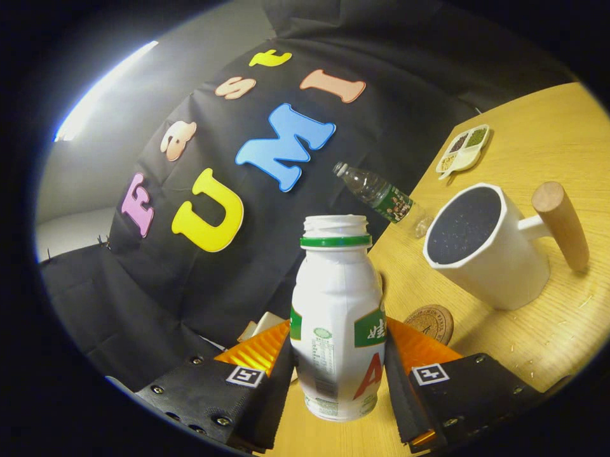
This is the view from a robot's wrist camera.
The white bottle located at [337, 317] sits 8.7 cm from the camera.
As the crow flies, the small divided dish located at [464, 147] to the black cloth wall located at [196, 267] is 103.7 cm.
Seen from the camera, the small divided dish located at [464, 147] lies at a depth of 36.0 cm.
